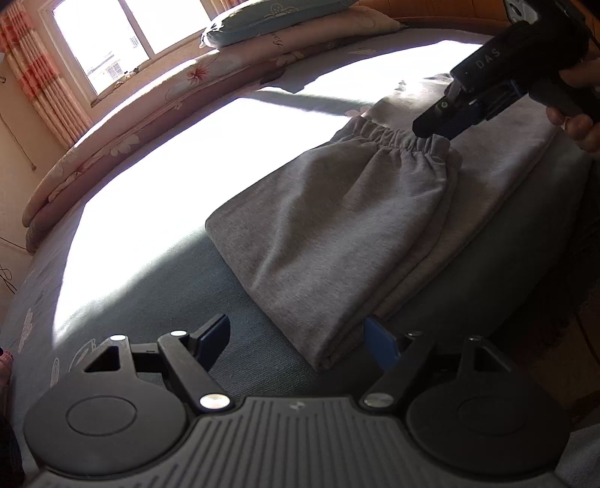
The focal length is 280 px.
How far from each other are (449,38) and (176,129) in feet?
3.244

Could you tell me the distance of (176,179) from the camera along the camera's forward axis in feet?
1.524

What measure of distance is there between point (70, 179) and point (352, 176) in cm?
115.0

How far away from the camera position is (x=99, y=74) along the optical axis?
5.448 ft

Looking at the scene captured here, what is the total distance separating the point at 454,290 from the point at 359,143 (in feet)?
0.559

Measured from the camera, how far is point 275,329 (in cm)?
19.6

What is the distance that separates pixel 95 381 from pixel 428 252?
0.640ft

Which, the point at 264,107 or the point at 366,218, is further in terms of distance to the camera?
the point at 264,107

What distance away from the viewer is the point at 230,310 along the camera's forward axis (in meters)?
0.223

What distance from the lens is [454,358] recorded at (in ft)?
0.256

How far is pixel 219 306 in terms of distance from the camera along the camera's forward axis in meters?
0.230

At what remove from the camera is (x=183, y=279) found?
27.1 cm

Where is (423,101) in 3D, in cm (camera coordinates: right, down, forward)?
(18.7, -22.5, 33.8)

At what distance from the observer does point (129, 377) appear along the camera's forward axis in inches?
2.42

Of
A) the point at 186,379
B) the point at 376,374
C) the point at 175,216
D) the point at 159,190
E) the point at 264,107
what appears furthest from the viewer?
the point at 264,107

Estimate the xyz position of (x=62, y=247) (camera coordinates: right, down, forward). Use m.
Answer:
(-0.638, -0.016, 0.561)

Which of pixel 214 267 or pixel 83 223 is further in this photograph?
pixel 83 223

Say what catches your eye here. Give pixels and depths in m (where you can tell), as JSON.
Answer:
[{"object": "blue-green bed sheet", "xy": [149, 233], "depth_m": 0.369}, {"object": "wooden headboard", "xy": [431, 11]}, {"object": "pillow", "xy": [270, 18], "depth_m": 0.762}, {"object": "rolled floral quilt", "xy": [149, 112], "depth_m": 0.847}]
